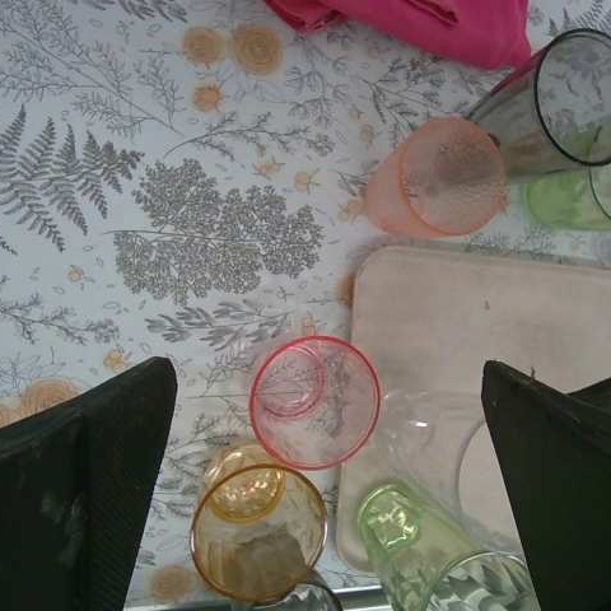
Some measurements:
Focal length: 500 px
From the tips of the fingers, how far is it to the pink cloth @ (477, 32)?
1: 375 millimeters
2: 671 millimeters
1

